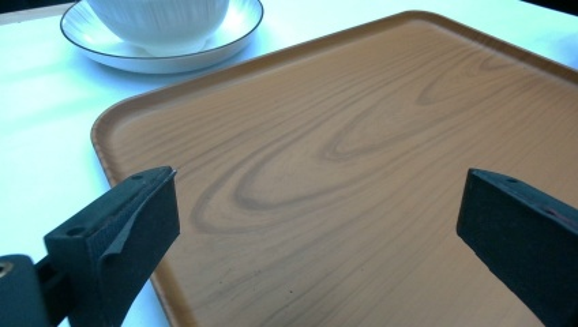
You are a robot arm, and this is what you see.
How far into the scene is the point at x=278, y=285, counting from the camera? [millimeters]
Roughly 144 millimeters.
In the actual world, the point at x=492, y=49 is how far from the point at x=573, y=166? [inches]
About 6.4 inches apart.
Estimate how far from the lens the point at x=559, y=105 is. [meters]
The point at x=559, y=105 sits about 0.256 meters away.
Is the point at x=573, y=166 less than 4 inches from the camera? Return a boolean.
false
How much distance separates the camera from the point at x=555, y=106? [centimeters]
Its depth is about 25.5 centimeters.
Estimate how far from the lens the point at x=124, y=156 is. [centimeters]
The point at x=124, y=156 sits about 19.5 centimeters away.
